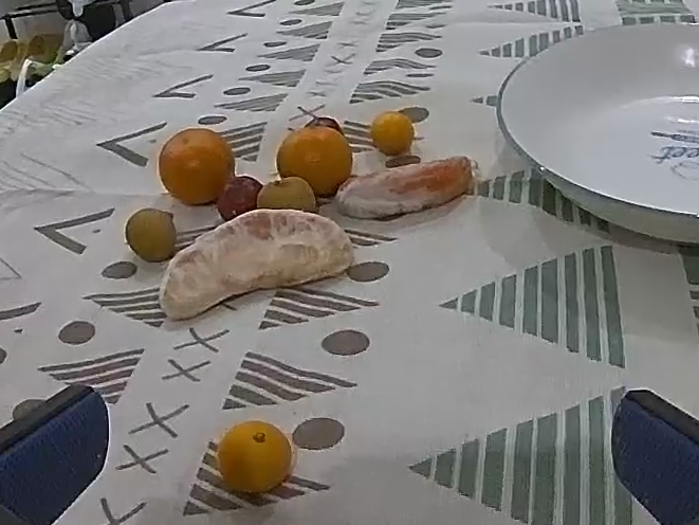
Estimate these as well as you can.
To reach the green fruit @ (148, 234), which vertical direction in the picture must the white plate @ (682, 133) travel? Down
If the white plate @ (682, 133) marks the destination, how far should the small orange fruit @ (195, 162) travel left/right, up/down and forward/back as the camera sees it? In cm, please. Right 26.0 centimeters, up 1.6 centimeters, back 0.7 centimeters
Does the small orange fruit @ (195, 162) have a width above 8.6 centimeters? No
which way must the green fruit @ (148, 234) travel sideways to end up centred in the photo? Right
